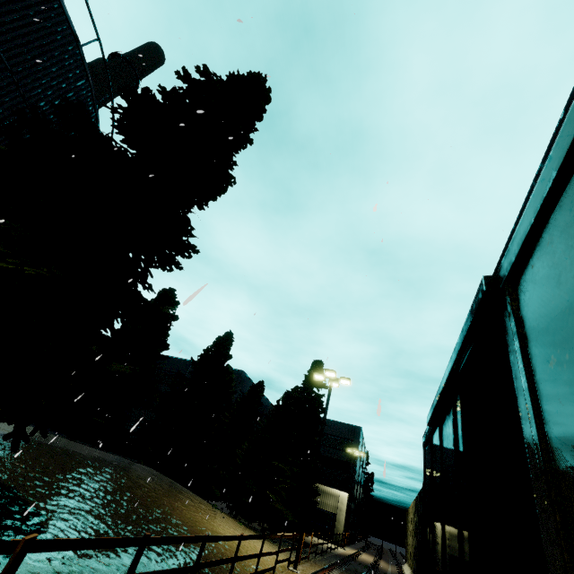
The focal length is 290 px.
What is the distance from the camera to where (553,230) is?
1895mm

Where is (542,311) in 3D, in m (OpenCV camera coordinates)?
(1.75, 0.17, 1.97)

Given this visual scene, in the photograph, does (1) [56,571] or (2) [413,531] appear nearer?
(1) [56,571]

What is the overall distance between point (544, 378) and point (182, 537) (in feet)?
27.2

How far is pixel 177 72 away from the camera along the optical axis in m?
10.5

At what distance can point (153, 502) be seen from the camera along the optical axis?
12.8 m

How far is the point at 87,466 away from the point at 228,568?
762cm

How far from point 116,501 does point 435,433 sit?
37.1 feet

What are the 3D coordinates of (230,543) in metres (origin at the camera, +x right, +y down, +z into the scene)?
(-2.49, 11.25, 12.57)

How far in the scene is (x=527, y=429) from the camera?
6.74 feet

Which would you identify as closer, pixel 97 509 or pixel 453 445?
pixel 453 445

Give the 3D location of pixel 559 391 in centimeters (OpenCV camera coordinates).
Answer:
(161, 62, 170)

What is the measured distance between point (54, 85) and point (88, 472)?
15261 millimetres

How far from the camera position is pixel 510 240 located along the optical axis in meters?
2.44

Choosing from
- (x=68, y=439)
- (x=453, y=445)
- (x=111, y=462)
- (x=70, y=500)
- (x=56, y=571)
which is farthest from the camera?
(x=68, y=439)

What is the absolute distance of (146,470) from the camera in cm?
1969

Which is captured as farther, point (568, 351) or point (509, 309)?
point (509, 309)

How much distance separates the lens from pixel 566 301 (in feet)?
5.56

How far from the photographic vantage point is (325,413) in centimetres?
1828

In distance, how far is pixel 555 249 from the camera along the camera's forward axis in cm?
186

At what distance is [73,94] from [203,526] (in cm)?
1911

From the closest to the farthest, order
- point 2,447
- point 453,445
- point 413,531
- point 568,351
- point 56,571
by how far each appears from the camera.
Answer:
1. point 568,351
2. point 453,445
3. point 56,571
4. point 2,447
5. point 413,531

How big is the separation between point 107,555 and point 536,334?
9.39 m
